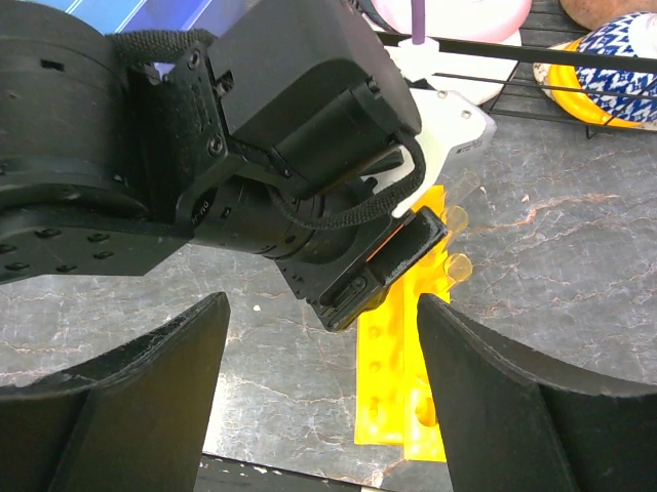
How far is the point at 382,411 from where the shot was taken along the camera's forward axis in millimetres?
381

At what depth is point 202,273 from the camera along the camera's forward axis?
17.75 inches

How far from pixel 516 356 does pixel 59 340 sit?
494 millimetres

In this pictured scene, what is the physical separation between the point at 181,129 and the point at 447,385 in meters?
0.121

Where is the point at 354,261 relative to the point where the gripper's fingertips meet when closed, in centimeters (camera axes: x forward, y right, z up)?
(8.9, 1.9, 1.2)

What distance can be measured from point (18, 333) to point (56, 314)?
46 mm

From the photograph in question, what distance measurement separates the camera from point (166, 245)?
13.9cm

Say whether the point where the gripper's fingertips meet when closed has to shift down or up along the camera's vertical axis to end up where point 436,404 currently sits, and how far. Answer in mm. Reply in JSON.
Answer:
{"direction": "down", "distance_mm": 29}

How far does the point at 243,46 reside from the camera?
0.419 ft

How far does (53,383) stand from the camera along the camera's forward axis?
2.84 inches

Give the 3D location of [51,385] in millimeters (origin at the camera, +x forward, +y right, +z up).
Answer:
(70, -49, -25)

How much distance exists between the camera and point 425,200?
1.195 feet

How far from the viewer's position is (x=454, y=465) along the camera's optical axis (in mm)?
109

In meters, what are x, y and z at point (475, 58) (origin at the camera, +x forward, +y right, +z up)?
(0.455, 0.171, 0.215)

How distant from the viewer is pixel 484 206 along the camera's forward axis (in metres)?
0.453

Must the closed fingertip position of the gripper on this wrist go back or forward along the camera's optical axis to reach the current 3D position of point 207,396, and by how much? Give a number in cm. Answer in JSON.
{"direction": "back", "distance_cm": 2.4}

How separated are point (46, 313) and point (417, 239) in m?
0.433

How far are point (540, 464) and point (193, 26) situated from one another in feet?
1.766

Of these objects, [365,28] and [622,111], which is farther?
[622,111]

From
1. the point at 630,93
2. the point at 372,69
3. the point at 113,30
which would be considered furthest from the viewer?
the point at 113,30

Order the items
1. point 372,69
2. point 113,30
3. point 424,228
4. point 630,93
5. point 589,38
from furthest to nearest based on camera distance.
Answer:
point 113,30 > point 589,38 > point 630,93 > point 424,228 > point 372,69

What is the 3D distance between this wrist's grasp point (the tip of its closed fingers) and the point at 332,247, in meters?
0.082

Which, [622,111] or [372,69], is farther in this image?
[622,111]

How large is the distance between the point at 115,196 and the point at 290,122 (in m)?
0.058

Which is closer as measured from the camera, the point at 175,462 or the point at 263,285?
the point at 175,462

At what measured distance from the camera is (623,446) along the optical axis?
52 millimetres

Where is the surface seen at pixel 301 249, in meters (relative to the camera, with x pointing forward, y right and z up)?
(0.212, -0.013, -0.001)
